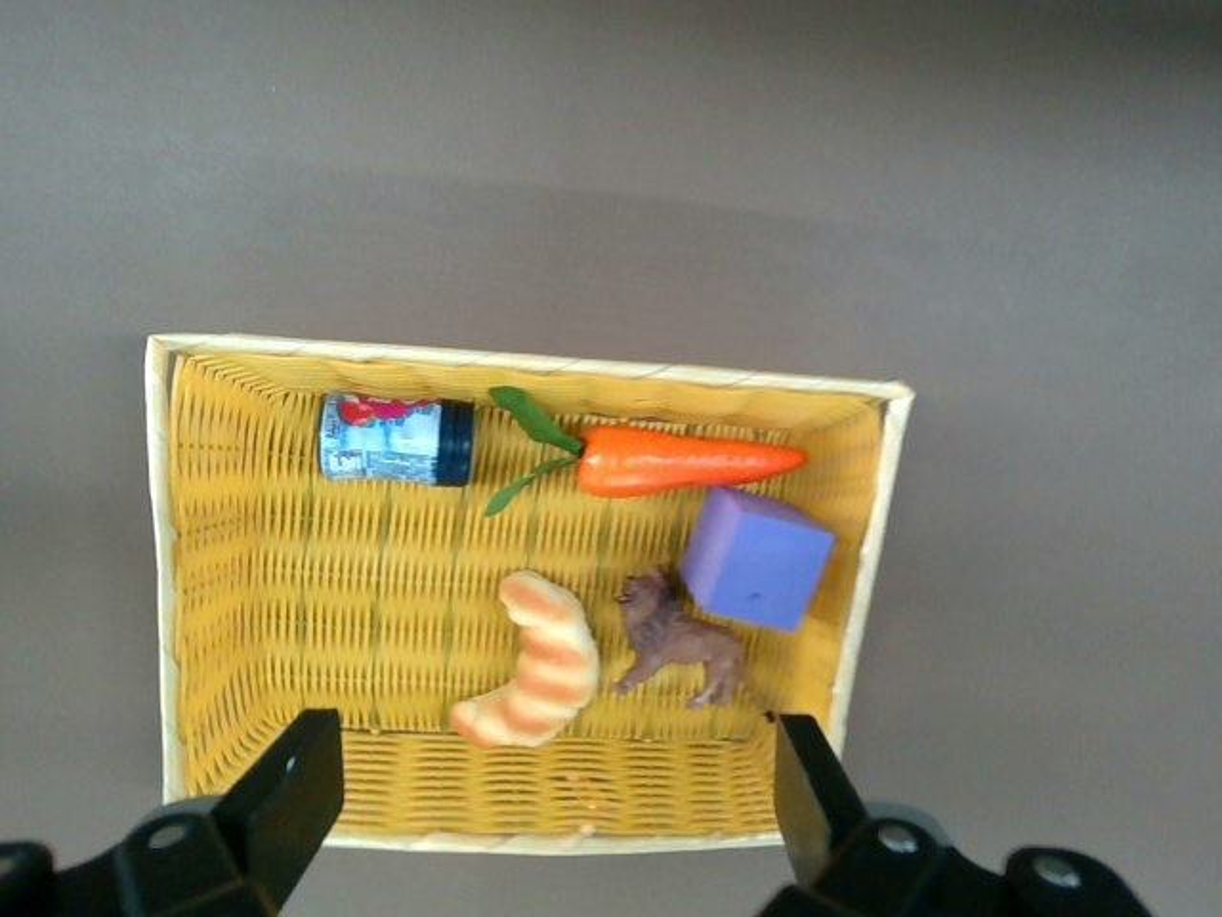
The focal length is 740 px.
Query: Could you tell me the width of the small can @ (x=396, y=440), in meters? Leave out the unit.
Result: 0.043
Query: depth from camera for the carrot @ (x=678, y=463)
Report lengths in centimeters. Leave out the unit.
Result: 42.6
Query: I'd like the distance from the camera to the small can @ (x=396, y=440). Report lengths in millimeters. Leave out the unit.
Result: 385
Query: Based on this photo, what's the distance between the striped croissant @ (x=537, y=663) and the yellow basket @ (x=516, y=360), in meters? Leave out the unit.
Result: 0.186
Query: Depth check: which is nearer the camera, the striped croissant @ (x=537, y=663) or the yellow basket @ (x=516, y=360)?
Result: yellow basket
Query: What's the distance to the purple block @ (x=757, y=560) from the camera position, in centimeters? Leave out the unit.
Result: 41.3
